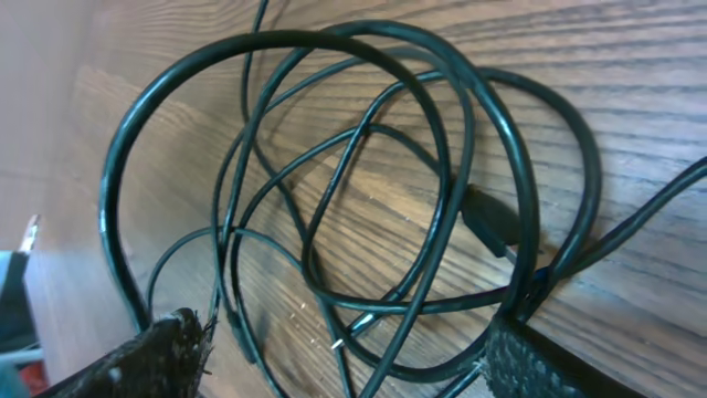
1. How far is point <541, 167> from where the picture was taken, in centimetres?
13.4
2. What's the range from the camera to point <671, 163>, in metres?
0.111
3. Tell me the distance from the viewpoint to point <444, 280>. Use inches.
6.0
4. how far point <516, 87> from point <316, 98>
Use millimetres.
117
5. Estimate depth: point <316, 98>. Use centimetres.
22.0
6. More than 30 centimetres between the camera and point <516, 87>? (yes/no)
no
